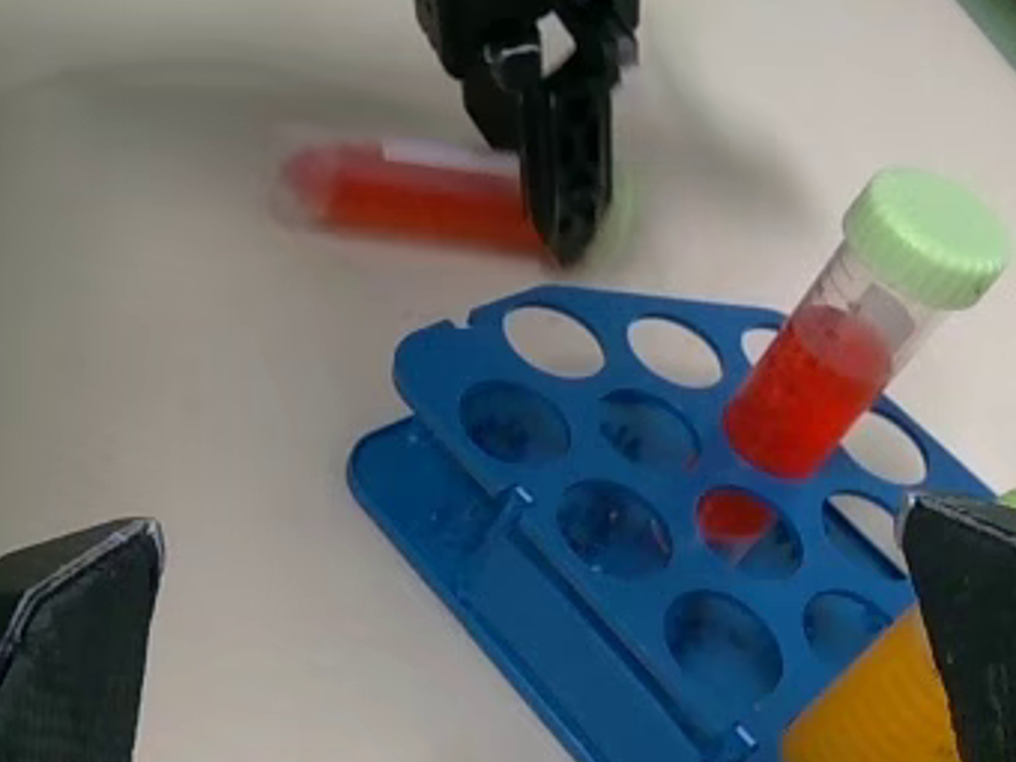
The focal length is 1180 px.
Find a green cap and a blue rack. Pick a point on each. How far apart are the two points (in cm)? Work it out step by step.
Green cap: at (930, 240), depth ~ 24.2 cm
Blue rack: at (539, 494), depth ~ 26.9 cm
Offset in the image plane ~ 9.4 cm
Depth offset = 26.9 - 24.2 = 2.7 cm
Straight-line distance = sqrt(offset in the image plane**2 + depth offset**2) = sqrt(9.4**2 + 2.7**2) = 9.8 cm
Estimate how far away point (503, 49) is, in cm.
34.4
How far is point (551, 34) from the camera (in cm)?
35.0
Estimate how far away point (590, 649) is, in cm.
25.4
